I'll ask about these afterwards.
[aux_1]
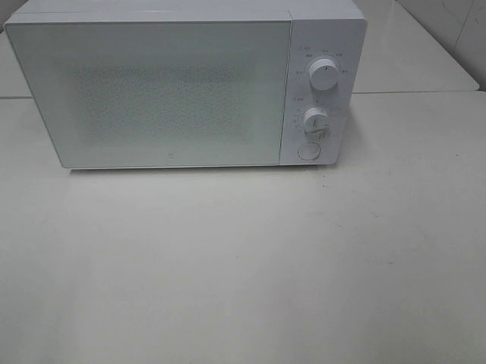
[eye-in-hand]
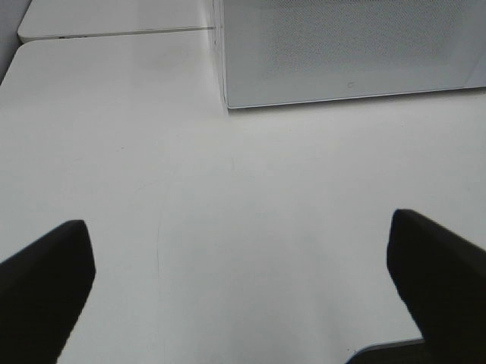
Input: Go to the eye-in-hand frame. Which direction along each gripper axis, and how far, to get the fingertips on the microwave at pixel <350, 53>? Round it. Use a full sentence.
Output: The fingertips will meet the microwave at pixel <350, 53> after a gripper-frame move of 15 cm right, 3 cm up and 41 cm forward.
